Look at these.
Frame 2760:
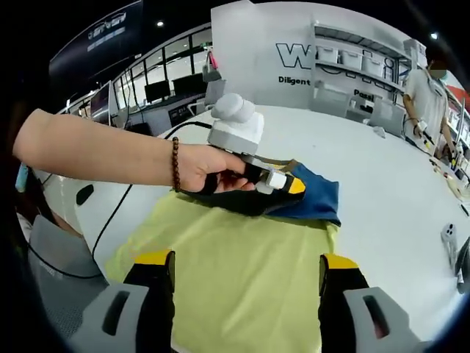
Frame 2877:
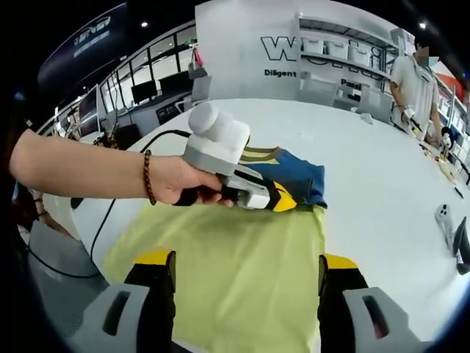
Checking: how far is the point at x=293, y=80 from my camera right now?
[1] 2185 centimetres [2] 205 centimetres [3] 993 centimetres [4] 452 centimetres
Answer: [2] 205 centimetres
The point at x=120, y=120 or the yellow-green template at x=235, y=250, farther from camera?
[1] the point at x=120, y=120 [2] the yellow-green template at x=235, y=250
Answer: [1] the point at x=120, y=120
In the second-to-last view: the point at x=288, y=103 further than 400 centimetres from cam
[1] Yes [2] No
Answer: [2] No
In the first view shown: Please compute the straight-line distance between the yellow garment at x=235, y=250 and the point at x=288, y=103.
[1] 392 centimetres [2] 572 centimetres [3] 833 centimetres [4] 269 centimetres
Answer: [4] 269 centimetres
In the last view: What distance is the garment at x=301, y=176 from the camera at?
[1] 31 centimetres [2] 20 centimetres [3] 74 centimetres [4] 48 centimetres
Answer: [1] 31 centimetres
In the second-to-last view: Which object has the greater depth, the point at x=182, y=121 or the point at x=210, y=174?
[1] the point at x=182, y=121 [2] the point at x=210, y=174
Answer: [1] the point at x=182, y=121
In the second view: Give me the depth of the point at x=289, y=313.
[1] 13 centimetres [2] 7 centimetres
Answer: [1] 13 centimetres
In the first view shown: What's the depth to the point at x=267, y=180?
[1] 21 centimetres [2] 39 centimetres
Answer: [1] 21 centimetres
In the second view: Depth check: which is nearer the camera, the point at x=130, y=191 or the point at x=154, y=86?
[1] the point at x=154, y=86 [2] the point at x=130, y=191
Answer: [2] the point at x=130, y=191
